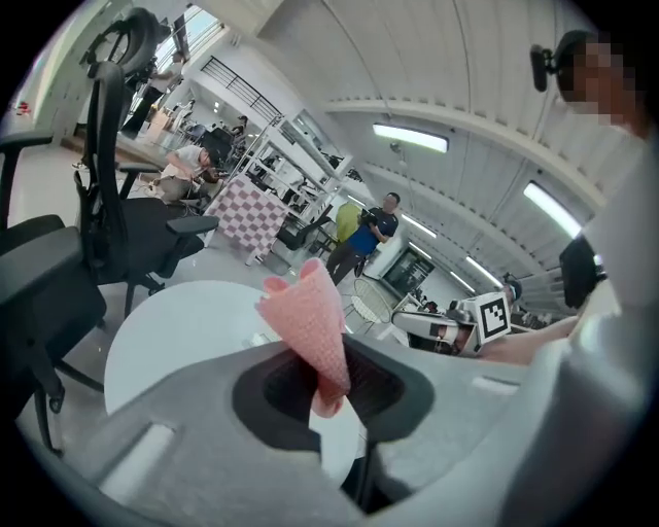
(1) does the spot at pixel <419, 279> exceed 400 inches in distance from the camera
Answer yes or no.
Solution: No
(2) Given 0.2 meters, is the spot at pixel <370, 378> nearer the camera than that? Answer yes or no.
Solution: Yes
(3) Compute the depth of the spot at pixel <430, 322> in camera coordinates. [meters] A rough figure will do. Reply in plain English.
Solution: Measured from the camera, the spot at pixel <430, 322> is 0.19 meters away.
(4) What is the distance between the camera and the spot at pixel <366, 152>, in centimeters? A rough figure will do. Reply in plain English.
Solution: From where the picture was taken, the spot at pixel <366, 152> is about 327 centimeters away.
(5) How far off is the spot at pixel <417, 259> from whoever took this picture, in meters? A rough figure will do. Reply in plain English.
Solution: The range from the camera to the spot at pixel <417, 259> is 4.54 meters.
